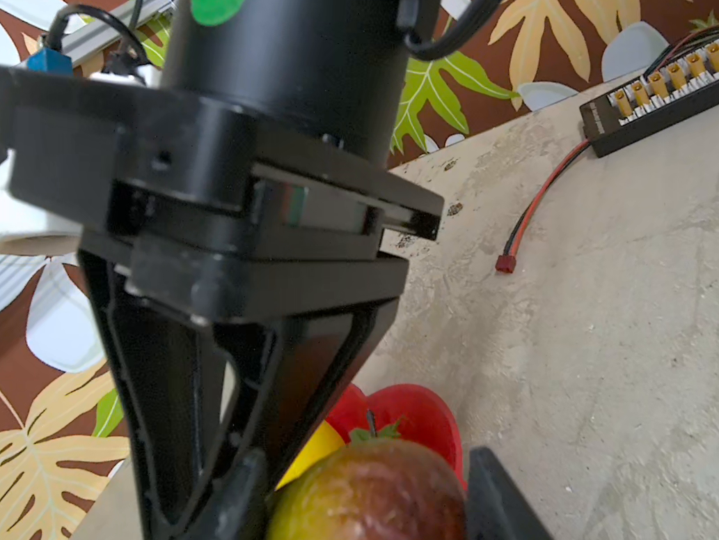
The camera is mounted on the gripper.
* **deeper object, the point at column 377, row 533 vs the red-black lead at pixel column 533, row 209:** The red-black lead at pixel column 533, row 209
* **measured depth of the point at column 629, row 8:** 18.4 inches
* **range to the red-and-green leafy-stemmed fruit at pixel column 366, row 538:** 3.1 inches
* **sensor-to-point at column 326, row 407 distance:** 4.5 inches
